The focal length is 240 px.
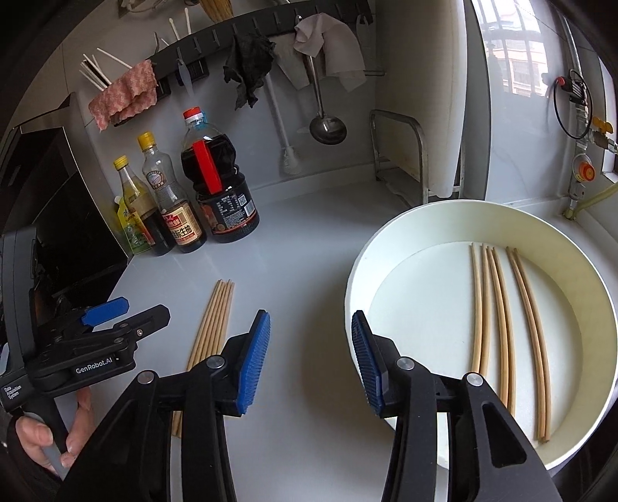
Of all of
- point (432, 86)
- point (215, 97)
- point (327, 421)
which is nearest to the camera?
point (327, 421)

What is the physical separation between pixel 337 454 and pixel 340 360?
0.317ft

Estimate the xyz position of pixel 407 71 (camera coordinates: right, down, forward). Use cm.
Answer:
(15.0, -29.7, 25.4)

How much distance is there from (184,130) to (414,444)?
0.580m

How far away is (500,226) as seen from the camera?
0.754 ft

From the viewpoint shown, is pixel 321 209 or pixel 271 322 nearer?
pixel 271 322

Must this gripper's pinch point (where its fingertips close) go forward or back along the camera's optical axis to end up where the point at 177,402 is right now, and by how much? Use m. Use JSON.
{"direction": "back", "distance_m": 0.067}

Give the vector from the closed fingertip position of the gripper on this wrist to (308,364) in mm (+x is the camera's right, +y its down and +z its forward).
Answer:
(-3, 67, 97)

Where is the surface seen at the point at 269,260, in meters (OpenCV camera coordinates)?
(-0.064, -0.004, 0.370)

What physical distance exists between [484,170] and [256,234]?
0.408m

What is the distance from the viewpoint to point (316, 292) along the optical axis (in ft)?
0.979

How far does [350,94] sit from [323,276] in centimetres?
37.8

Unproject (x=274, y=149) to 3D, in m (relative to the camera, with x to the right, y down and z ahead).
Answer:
(-0.077, -0.244, 0.467)

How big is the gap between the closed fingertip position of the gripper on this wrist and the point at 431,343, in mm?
128

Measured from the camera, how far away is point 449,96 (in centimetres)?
19.5

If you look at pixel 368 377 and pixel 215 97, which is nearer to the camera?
pixel 368 377

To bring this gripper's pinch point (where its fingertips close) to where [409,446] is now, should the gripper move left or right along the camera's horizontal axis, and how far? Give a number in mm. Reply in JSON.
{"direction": "right", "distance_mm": 23}

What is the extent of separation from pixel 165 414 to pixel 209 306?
10.71 inches

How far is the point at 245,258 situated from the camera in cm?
38.9

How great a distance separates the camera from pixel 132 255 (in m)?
0.522

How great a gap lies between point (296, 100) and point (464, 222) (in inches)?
15.18

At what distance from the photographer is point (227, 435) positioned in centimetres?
17.6

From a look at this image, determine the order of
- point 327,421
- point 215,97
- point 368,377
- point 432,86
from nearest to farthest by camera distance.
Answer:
1. point 368,377
2. point 327,421
3. point 432,86
4. point 215,97

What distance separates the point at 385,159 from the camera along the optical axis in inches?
18.91

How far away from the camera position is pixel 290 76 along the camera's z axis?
34.6cm

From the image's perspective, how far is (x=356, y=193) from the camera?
477 millimetres
